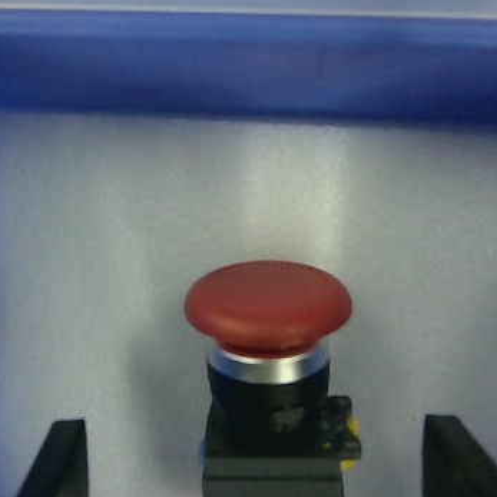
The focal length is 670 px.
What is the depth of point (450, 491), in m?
0.133
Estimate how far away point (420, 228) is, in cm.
17.2
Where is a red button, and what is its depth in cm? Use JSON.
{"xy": [268, 310], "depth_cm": 14.7}
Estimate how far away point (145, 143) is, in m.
0.173
